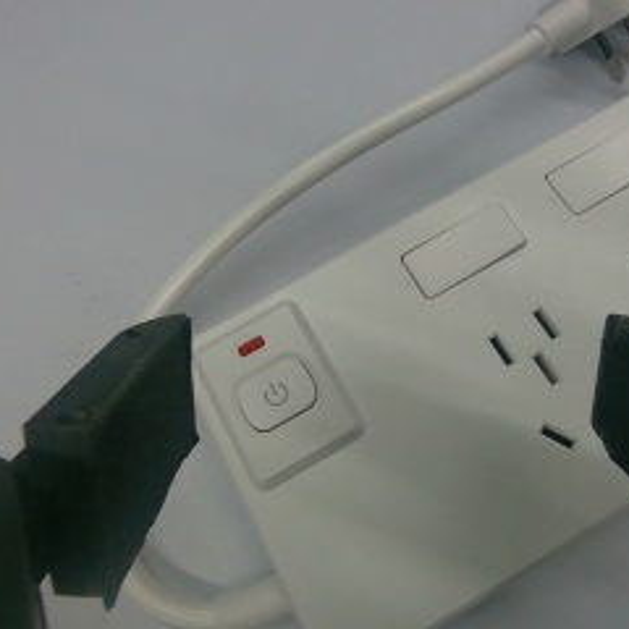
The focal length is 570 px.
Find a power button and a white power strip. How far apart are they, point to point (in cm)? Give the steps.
Power button: pixel (273, 394), depth ≈ 13.5 cm
White power strip: pixel (598, 263), depth ≈ 14.0 cm
Gap across the image ≈ 8.5 cm
Depth gap = 14.0 − 13.5 = 0.5 cm
Total distance = √(gap across the image² + depth gap²) = √(8.5² + 0.5²) = 8.5 cm
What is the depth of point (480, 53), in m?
0.19
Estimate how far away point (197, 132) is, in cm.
19.3
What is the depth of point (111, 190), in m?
0.19
